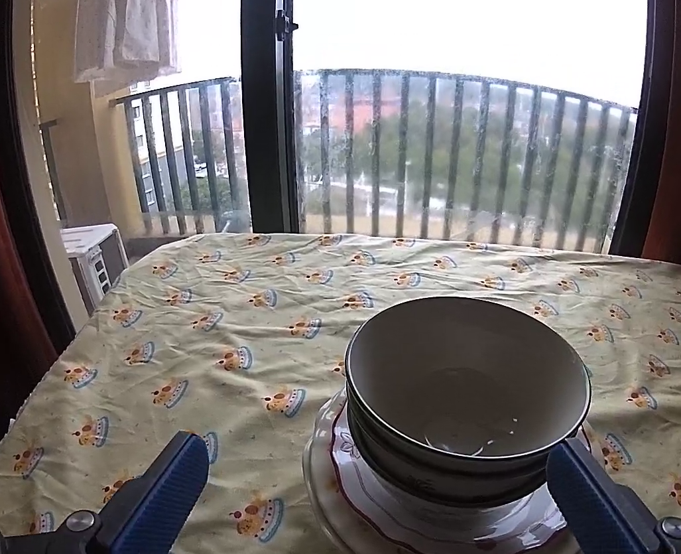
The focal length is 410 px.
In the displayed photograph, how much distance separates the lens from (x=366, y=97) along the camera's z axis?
0.740 meters

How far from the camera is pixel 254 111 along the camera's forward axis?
0.705 metres

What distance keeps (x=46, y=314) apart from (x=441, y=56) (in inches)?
51.74

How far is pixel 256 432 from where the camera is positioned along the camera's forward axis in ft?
1.026

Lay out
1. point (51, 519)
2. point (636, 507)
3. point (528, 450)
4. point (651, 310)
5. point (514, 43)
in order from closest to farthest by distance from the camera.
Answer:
point (636, 507)
point (528, 450)
point (51, 519)
point (651, 310)
point (514, 43)

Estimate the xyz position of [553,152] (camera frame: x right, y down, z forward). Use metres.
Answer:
(0.421, -0.262, 0.720)

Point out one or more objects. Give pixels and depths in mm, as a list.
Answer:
- top bowl (467,379): 225 mm

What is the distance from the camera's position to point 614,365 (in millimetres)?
364

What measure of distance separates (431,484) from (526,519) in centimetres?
9.1

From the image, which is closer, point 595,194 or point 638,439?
point 638,439

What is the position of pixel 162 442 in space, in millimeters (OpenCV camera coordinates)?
(-153, 135, 302)

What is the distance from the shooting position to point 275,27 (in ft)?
2.057

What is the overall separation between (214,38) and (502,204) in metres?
1.131

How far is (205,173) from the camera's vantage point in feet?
7.627

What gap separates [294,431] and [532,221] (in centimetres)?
69.9

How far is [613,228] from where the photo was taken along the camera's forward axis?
762 millimetres

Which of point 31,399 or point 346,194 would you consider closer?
point 31,399

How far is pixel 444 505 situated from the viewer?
0.518 feet
